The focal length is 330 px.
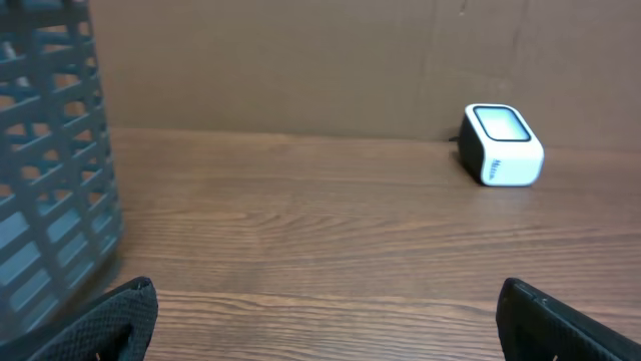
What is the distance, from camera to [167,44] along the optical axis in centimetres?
54.9

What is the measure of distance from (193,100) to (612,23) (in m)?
0.712

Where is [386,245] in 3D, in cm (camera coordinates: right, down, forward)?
(7.1, 7.1, 36.2)

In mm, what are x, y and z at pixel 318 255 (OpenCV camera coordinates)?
(-3, 78, 344)

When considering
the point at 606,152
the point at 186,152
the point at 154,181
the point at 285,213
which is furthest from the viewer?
the point at 606,152

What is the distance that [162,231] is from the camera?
1.205 feet

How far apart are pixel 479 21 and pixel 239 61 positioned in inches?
15.73

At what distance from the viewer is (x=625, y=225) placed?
1.350ft

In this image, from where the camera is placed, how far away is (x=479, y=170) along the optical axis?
1.576 feet

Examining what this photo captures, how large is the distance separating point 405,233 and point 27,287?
1.099 feet

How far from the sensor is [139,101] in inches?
23.66

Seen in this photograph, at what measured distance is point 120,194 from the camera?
0.427 meters

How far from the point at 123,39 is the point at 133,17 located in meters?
0.043

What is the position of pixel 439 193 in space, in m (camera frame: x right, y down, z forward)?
(0.166, 0.016, 0.460)

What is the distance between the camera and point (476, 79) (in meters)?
0.563

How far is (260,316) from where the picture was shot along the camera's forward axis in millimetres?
277

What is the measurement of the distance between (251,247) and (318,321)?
115mm

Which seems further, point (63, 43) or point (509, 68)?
point (509, 68)

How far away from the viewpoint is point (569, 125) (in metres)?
0.602

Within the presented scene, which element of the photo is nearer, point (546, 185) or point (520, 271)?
point (520, 271)

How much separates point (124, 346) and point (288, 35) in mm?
535

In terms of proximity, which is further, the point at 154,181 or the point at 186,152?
the point at 186,152

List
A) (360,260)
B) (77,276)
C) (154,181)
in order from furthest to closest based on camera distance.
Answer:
(154,181)
(360,260)
(77,276)
